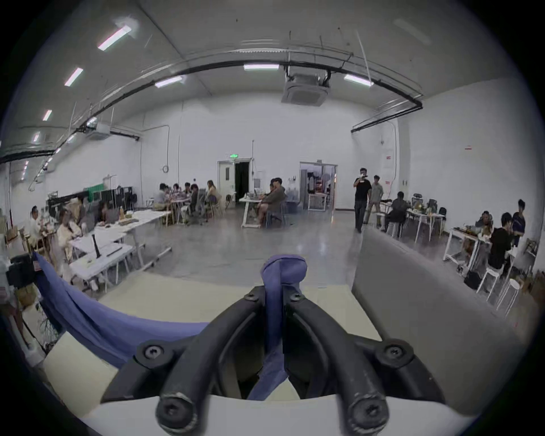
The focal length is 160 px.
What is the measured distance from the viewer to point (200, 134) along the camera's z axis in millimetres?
6059

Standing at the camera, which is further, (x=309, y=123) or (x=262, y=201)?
(x=309, y=123)

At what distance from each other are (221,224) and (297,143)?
178.69 inches

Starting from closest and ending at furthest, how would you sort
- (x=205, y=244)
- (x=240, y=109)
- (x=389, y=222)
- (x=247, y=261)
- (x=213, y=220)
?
(x=247, y=261) → (x=205, y=244) → (x=389, y=222) → (x=213, y=220) → (x=240, y=109)

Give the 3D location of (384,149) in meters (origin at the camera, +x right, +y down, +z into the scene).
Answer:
(5.369, -3.265, 6.054)

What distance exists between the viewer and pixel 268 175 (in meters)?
6.608

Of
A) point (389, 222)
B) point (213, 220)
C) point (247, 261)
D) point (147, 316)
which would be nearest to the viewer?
point (147, 316)

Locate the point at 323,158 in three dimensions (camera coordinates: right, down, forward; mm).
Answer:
(2209, -2576, 6468)

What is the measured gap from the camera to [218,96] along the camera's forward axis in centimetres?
564.8

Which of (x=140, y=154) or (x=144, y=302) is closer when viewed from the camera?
(x=144, y=302)

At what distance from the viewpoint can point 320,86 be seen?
2.522 meters

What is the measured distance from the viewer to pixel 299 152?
6.402m

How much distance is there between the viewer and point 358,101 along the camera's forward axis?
213.96 inches

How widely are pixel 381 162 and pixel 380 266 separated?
25.768ft

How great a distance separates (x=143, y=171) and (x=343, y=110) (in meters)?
10.095

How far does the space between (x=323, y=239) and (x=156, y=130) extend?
8.671 metres

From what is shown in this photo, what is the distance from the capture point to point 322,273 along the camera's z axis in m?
2.264

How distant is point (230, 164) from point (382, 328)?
6969 mm

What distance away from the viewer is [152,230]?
147.72 inches

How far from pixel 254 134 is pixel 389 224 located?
235.52 inches

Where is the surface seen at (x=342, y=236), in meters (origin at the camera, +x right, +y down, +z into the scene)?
(1.828, 0.467, 3.927)

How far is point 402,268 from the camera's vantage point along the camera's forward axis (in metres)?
0.601

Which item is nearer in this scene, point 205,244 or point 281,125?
point 205,244
